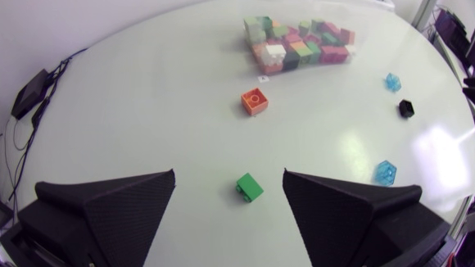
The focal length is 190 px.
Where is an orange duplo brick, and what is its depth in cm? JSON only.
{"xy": [255, 102], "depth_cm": 28.2}
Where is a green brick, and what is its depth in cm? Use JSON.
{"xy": [247, 186], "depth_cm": 21.7}
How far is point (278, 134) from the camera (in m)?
0.28
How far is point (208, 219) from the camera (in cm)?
23.1
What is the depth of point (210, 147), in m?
0.28
